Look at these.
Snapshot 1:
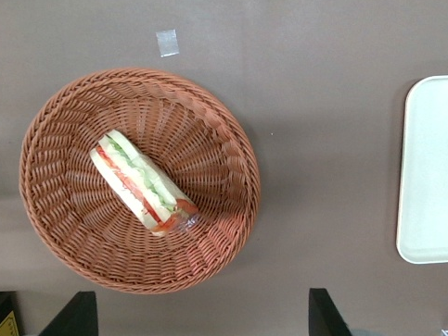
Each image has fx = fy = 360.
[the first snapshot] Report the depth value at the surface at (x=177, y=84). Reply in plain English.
Approximately 40.9 cm.
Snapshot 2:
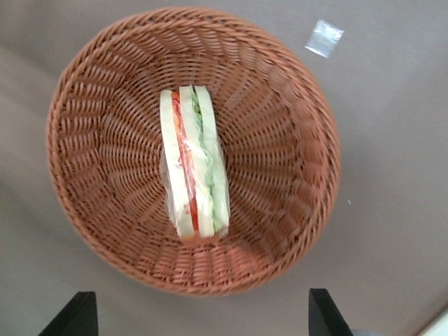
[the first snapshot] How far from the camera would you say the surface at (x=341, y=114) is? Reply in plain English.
Maybe 47.0 cm.
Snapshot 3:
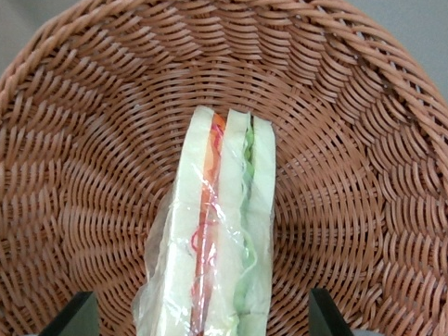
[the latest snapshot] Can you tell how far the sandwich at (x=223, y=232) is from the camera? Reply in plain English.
About 16.6 cm from the camera.
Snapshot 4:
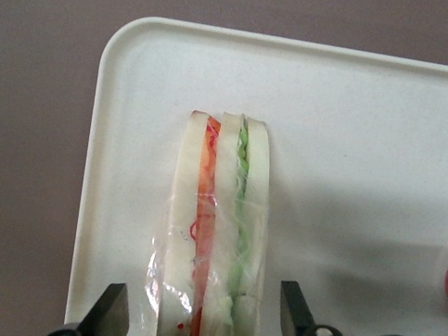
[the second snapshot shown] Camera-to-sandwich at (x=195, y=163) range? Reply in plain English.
The depth is 31.7 cm.
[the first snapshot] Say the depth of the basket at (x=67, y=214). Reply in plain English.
Its depth is about 49.1 cm.
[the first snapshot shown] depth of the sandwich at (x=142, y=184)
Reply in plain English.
39.9 cm from the camera.
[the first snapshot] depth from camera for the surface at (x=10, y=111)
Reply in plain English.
Looks like 47.7 cm.
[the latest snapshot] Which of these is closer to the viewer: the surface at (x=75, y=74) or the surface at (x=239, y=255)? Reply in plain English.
Looks like the surface at (x=239, y=255).
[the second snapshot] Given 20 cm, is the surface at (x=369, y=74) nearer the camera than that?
No
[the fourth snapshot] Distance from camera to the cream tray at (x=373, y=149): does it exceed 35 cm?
No
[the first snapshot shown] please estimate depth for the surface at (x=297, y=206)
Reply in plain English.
The surface at (x=297, y=206) sits about 50.5 cm away.
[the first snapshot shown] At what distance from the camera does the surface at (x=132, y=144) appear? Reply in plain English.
Looks like 44.4 cm.
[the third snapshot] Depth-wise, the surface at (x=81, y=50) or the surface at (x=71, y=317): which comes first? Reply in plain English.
That's the surface at (x=71, y=317).
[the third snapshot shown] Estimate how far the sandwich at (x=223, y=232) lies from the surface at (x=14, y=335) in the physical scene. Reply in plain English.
They're about 16.5 cm apart.
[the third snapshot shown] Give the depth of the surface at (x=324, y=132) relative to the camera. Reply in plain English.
Roughly 22.4 cm.
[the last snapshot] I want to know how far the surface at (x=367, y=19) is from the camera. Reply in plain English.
It's 20.8 cm away.
